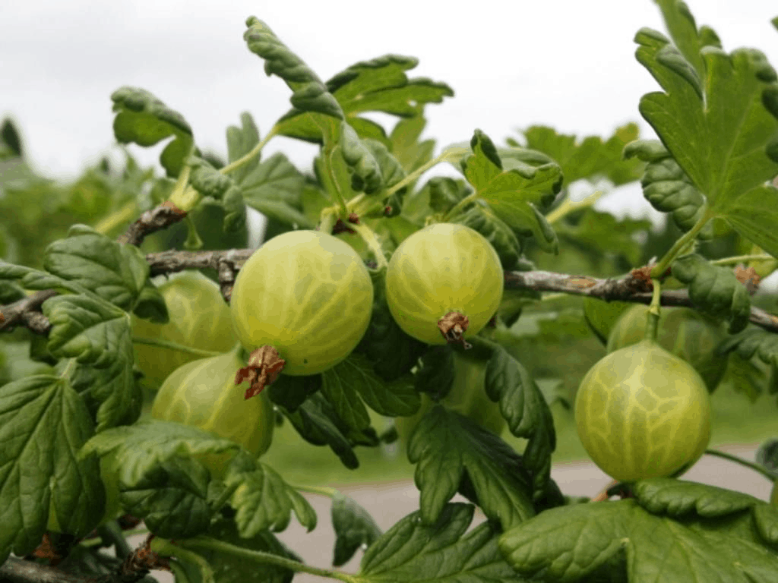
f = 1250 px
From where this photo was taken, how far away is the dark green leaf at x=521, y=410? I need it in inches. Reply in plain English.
The estimated depth of the dark green leaf at x=521, y=410 from the camera is 7.2 in.
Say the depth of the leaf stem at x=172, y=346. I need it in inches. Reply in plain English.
In camera coordinates, the leaf stem at x=172, y=346 has a depth of 7.5 in.
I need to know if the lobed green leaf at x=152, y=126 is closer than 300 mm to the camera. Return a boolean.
True
